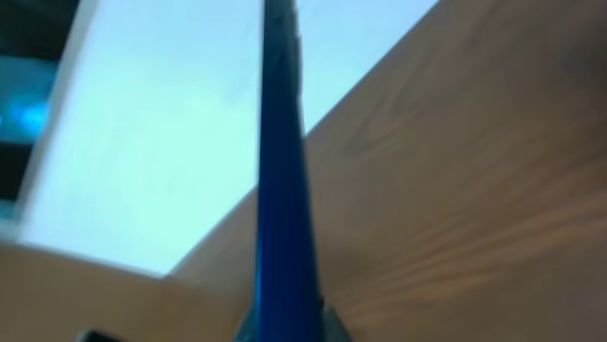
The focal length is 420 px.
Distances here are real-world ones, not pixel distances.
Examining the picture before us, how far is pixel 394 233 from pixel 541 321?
0.173 m

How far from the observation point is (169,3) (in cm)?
51.5

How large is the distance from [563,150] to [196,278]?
74.7cm

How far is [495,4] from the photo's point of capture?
1.487 ft

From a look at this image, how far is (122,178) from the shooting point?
2.495 ft

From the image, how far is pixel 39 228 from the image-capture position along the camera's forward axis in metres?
0.874

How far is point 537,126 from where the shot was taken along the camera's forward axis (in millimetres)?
363

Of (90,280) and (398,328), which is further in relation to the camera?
(90,280)

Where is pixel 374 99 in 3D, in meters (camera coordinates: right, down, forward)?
(0.094, -0.095, 0.574)

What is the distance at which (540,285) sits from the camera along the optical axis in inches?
12.36

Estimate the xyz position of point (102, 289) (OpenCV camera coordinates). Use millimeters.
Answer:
(-473, 277, 949)

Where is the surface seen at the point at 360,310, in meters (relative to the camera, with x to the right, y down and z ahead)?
(0.062, 0.152, 0.457)

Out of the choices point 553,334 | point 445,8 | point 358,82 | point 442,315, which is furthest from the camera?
point 358,82

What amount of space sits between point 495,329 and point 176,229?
2.332ft

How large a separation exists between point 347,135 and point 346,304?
9.24 inches

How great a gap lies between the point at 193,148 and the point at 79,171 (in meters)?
0.224

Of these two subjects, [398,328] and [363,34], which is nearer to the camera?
[398,328]

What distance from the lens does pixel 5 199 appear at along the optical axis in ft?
2.937

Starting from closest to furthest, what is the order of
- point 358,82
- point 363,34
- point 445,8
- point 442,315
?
point 442,315 → point 445,8 → point 363,34 → point 358,82

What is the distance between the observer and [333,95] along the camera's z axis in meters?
0.634

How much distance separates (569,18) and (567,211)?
17.2cm

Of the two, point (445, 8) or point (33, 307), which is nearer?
point (445, 8)

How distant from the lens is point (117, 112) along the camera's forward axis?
640 millimetres
